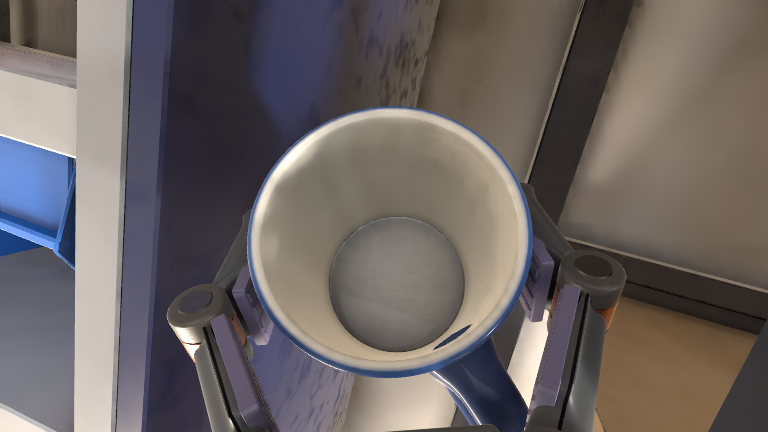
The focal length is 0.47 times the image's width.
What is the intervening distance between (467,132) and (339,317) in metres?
0.113

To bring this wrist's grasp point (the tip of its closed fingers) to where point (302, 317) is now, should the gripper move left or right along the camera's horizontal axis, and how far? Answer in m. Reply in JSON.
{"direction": "left", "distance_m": 0.027}

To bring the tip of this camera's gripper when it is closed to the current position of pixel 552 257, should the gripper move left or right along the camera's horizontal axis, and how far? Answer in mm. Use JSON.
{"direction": "right", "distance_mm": 45}

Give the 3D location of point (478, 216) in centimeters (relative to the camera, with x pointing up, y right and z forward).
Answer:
(0.0, 3.5, 13.9)

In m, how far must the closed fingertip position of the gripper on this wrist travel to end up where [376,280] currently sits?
0.058

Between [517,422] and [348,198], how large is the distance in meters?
0.103

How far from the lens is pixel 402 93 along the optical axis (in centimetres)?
53.7

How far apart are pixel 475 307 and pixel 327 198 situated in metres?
0.070

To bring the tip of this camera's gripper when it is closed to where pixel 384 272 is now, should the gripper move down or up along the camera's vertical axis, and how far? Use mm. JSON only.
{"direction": "down", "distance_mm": 23}

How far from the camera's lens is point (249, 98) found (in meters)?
0.213

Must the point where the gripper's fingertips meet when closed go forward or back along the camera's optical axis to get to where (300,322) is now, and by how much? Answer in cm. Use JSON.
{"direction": "back", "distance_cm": 3.2}

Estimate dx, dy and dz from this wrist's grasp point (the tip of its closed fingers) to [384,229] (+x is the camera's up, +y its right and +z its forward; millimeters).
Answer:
(-1, -2, 60)

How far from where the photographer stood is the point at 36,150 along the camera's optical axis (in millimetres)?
204

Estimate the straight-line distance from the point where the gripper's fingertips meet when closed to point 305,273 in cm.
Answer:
3.9

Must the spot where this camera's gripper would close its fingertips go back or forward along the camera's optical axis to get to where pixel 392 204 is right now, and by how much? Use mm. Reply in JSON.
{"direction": "forward", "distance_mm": 47}

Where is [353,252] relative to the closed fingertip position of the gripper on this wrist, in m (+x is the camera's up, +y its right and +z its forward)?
(-0.013, -0.018, 0.057)

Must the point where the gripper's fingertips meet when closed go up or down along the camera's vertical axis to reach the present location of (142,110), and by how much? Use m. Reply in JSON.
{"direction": "up", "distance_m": 0.052}

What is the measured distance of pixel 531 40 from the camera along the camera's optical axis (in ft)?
2.002

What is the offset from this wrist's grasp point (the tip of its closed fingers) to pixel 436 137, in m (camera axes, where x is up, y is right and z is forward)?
(0.031, 0.015, -0.015)

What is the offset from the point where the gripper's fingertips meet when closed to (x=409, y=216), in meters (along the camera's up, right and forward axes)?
(0.005, 0.011, 0.060)
